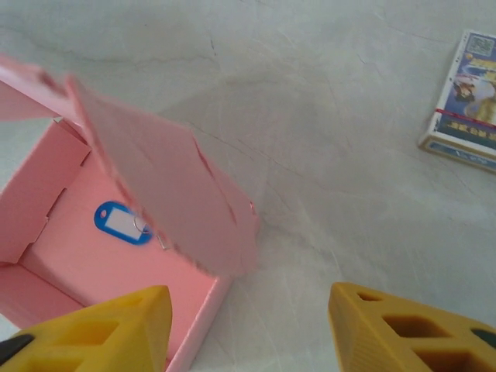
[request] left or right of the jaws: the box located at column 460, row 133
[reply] right
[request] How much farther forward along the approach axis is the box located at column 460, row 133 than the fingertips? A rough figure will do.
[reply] 12 cm
